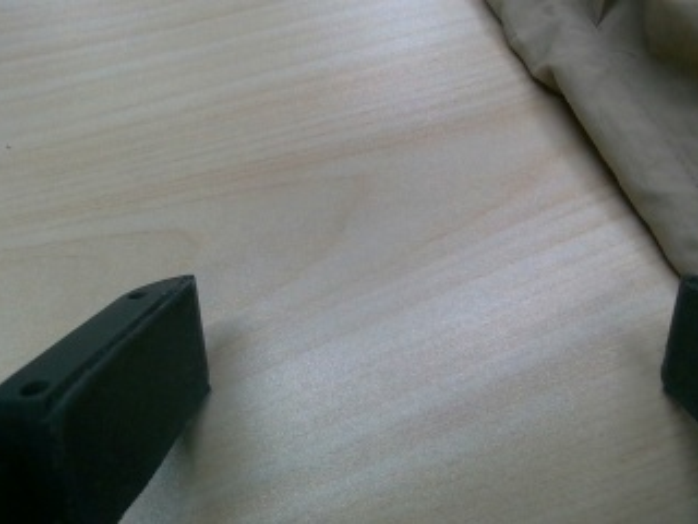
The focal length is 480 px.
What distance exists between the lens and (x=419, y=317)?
10.8 cm

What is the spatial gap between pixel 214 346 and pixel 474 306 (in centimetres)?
6.0

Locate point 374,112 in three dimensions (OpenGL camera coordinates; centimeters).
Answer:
(0.8, 4.4, -14.0)

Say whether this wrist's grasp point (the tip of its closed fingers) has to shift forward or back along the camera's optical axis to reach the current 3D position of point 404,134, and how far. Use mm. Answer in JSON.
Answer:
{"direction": "forward", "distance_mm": 23}

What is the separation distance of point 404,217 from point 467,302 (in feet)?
0.09

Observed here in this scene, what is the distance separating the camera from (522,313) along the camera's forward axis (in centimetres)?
10.8

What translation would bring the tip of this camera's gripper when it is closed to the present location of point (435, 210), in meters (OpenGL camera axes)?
(0.004, 0.021, -0.009)

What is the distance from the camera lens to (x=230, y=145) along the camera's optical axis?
0.437ft

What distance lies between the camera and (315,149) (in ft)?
0.43

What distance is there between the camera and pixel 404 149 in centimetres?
13.3

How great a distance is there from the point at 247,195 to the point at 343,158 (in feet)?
0.09

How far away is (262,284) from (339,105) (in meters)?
0.06

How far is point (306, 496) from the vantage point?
0.09m

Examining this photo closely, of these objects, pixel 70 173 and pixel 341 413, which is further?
pixel 70 173

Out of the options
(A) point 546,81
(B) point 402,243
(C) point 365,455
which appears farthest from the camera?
(A) point 546,81

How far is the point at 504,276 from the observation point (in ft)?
0.37

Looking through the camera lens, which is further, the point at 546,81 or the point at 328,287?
the point at 546,81

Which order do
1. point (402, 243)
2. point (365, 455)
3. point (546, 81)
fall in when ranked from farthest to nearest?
point (546, 81), point (402, 243), point (365, 455)

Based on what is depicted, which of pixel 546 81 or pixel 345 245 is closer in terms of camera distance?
pixel 345 245

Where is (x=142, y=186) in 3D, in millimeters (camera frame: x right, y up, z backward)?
(-54, 20, -128)

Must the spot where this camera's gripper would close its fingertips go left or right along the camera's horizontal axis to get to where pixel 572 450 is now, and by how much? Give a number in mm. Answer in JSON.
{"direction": "right", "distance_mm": 28}

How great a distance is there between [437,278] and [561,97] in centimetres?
7.6

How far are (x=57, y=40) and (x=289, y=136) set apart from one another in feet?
0.28

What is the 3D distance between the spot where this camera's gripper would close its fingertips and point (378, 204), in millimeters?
27

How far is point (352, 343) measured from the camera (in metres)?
0.11

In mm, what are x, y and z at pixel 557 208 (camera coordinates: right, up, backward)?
(55, 14, -121)

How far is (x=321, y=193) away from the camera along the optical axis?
4.92 inches
